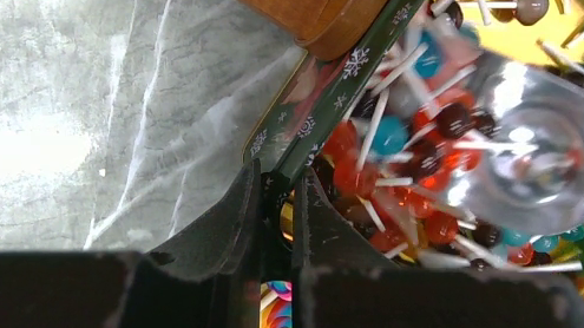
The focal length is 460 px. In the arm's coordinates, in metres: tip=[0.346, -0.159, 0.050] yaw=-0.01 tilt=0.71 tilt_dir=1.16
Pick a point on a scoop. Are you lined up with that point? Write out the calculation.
Scoop: at (546, 190)
Going straight down, the gripper lands at: (267, 153)
Offset right in the picture ≈ 0.100 m
Offset up in the picture ≈ -0.013 m
Picture right, in the arm's axes = (cos(yaw), sin(yaw)) = (cos(-0.01), sin(-0.01)) = (1.000, -0.010)
Picture up, in the arm's axes = (-sin(yaw), cos(yaw)) = (0.010, 1.000)
Move = offset right * picture right + offset up * picture up = 0.100 * (1.000, -0.010) + (-0.013) * (0.010, 1.000) = (0.100, -0.014) m
Goal = tip + move = (0.346, -0.159) + (0.100, -0.014) = (0.446, -0.173) m
Length of the move = sqrt(0.100^2 + (-0.014)^2) = 0.101 m
Lined up (within 0.02 m)? 0.101 >= 0.02, so no
